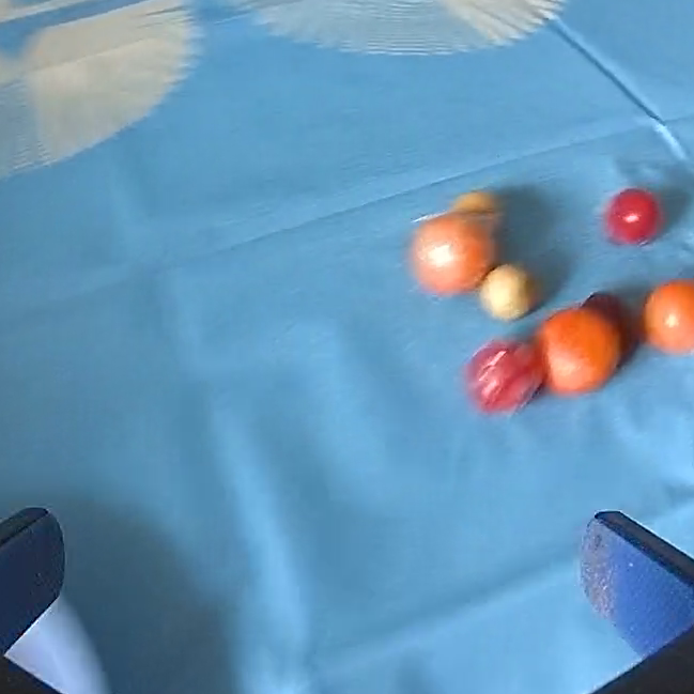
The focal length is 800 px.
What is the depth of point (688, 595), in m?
0.099
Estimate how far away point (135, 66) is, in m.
0.503
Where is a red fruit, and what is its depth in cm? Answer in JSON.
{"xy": [502, 375], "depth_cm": 32.4}
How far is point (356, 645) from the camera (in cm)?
27.1
